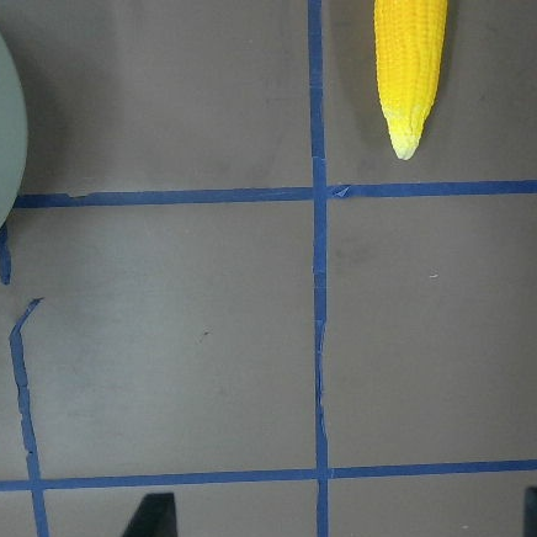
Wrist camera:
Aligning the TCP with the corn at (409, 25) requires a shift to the right.
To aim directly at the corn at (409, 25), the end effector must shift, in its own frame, up.
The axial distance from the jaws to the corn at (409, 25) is 22.9 centimeters.
